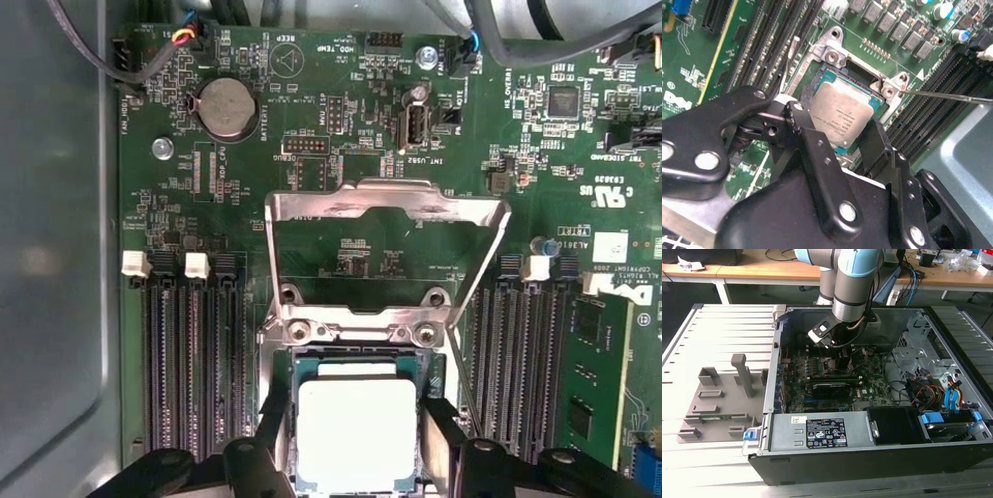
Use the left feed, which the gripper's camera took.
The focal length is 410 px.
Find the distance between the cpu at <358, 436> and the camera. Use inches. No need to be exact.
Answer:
6in.
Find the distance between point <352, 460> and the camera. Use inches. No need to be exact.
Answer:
6in.
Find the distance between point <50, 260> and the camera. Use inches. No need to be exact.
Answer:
5in.
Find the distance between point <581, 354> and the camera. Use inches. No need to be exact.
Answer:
6in.
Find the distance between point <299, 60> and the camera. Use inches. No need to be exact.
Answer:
6in.
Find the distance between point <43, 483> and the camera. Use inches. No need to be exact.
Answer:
5in.
